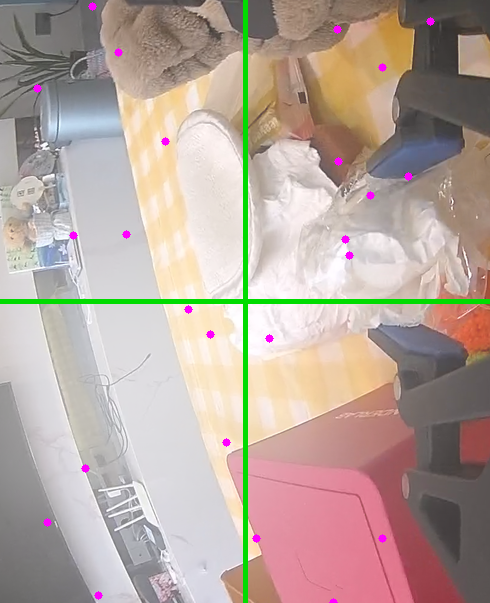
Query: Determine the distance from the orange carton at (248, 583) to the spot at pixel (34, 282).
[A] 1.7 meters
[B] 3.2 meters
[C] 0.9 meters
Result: A
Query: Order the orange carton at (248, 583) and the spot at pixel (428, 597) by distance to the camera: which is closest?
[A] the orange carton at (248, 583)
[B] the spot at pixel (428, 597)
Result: B
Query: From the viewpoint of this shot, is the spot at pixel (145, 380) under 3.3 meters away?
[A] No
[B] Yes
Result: B
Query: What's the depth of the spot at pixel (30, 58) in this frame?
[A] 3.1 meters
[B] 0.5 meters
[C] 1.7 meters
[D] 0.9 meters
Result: C
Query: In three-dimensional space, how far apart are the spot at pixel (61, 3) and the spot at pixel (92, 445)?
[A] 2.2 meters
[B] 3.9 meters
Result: A
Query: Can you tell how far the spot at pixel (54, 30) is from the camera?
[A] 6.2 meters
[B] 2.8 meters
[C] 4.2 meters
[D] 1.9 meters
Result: D
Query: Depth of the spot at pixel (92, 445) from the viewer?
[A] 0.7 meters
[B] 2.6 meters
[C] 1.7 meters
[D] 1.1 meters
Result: C
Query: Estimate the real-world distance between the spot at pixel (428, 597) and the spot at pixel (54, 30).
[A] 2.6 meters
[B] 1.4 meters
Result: A
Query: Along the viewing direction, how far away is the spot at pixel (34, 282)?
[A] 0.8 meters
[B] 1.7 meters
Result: B
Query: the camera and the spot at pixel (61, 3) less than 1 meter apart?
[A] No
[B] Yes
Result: A
